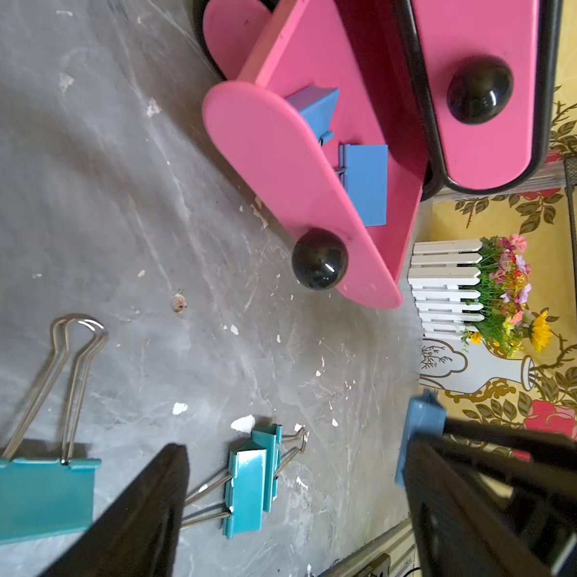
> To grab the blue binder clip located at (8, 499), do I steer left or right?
Left
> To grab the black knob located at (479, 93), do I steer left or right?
Right
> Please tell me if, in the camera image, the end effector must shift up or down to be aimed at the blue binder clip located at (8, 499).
Down
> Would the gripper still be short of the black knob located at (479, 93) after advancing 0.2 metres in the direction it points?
No
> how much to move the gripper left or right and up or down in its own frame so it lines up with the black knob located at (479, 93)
Right 0.097 metres and up 0.094 metres
